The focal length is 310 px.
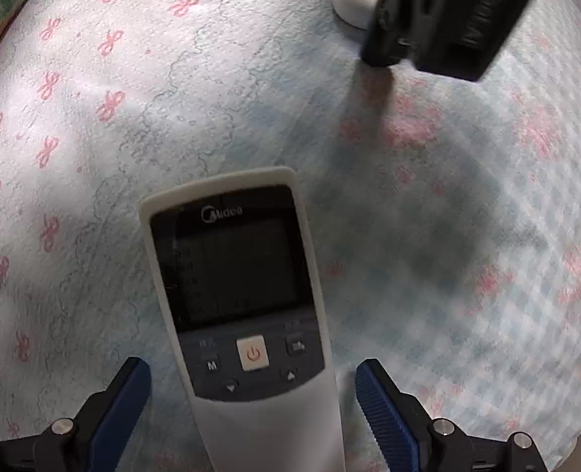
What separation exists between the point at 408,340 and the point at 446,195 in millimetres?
71

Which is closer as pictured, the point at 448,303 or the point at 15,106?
the point at 15,106

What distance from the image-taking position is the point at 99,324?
102 mm

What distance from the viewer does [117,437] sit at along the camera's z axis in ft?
0.206

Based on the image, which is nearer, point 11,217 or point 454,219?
point 11,217

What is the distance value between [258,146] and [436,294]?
10.5 cm

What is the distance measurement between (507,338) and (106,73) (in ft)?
0.826

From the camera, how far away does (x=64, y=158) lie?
9.6 centimetres

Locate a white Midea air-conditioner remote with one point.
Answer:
(250,340)

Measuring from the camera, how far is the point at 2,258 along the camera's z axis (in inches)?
3.52

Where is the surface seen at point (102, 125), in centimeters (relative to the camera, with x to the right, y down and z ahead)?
(-7.2, -4.7, 10.0)

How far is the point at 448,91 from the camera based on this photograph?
0.136 metres

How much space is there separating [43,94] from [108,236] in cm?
7.5

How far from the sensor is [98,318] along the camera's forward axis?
102 millimetres

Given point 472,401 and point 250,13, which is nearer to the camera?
point 250,13

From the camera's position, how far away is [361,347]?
0.127m

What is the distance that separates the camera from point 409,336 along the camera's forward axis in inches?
5.23

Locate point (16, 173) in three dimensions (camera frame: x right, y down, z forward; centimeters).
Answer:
(-11.3, -3.2, 9.0)
